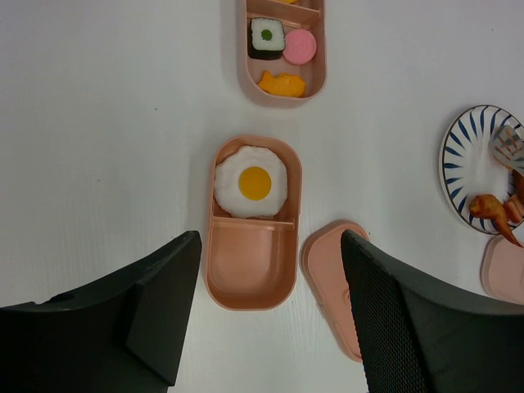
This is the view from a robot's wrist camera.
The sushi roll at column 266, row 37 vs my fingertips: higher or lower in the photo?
higher

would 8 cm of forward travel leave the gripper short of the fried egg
yes

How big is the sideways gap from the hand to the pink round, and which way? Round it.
right: 4 cm

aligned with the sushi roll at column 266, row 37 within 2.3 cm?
no

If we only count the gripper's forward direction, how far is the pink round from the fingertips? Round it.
32 cm

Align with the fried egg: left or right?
left

